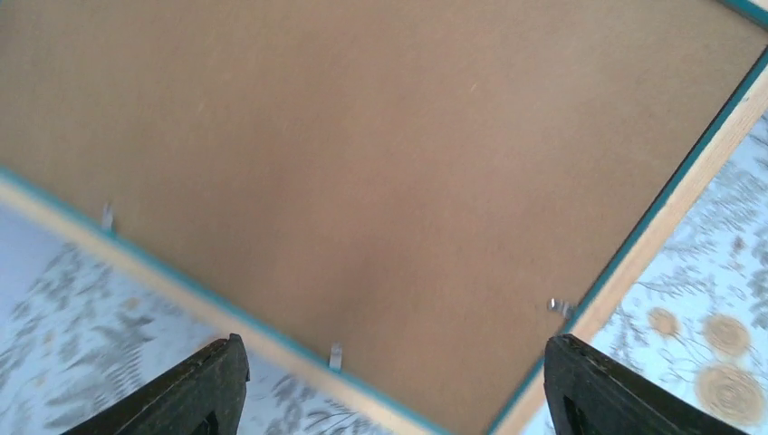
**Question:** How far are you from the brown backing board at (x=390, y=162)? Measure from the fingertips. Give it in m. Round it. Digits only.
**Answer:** 0.16

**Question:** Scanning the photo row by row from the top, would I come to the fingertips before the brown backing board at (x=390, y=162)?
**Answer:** no

